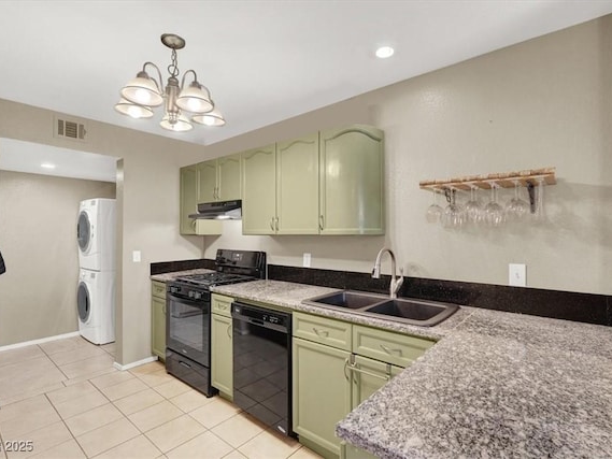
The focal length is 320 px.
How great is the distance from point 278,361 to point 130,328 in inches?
78.4

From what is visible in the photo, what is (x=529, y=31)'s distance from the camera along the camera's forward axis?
5.50 ft

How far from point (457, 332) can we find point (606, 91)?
1.40 m

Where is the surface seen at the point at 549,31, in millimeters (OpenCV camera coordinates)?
(1311, -1067, 1661)

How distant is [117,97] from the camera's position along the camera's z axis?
2.64 metres

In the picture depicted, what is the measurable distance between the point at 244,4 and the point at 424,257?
178 centimetres

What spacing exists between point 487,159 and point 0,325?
5414 millimetres

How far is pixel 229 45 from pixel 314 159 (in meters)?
0.90

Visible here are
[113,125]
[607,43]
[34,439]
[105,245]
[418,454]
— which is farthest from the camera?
[105,245]

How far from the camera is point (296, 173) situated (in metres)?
2.49

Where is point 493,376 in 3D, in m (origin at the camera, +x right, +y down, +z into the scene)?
(0.60, 0.47, 0.99)

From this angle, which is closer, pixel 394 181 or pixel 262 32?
pixel 262 32

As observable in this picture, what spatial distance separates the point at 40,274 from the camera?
14.0ft

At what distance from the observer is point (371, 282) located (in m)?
2.34

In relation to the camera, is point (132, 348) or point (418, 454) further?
point (132, 348)

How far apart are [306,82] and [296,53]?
382 millimetres

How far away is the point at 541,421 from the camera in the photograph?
746 mm

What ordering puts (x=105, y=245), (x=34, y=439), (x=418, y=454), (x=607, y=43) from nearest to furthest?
(x=418, y=454)
(x=607, y=43)
(x=34, y=439)
(x=105, y=245)

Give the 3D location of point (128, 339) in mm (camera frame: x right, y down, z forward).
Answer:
(-1797, 1112, 3271)

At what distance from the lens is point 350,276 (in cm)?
247

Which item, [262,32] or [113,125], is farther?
[113,125]

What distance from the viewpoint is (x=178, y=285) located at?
9.78ft

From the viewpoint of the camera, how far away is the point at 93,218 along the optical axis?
13.1 feet
